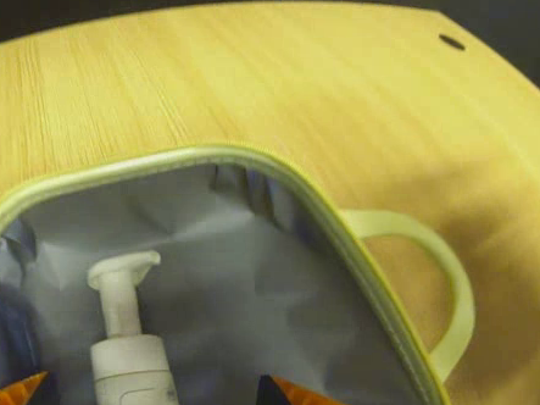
Compare the depth of the surface at (79, 200) and the surface at (429, 26); which is closer to the camera? Return JSON. -> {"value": "surface at (79, 200)"}
I'd like the distance from the camera to the surface at (357, 323). Measure in m. A rough figure will do. Return JSON. -> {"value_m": 0.24}
Estimate the distance that separates the surface at (357, 323) and the surface at (79, 200). Measure in m. A rough figure will do. Return JSON. -> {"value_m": 0.21}
i need the depth for the surface at (391, 232)
Measure in m. A rough figure will do. Return JSON. -> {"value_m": 0.35}
Okay, the surface at (259, 292) versus the surface at (234, 71): which one's closer to the camera? Return JSON. -> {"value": "surface at (259, 292)"}
